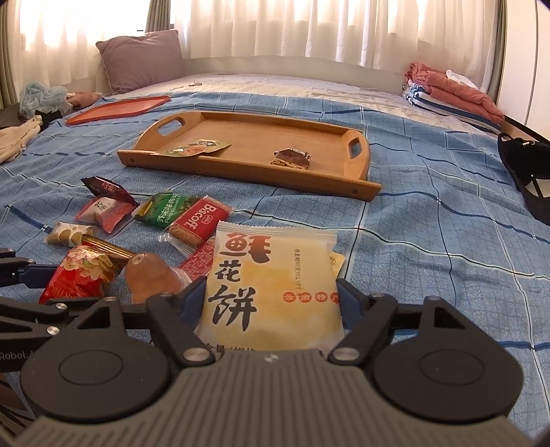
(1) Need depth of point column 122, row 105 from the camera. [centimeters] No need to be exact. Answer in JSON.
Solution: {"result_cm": 75}
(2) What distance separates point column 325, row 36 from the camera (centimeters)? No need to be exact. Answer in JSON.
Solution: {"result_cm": 125}
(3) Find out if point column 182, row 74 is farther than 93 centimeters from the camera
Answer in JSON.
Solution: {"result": true}
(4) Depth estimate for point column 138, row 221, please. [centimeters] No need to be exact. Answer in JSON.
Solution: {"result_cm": 24}
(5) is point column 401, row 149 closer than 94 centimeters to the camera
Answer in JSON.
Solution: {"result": true}
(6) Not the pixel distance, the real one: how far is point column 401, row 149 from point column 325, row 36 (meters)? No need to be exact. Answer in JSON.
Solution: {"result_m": 1.24}
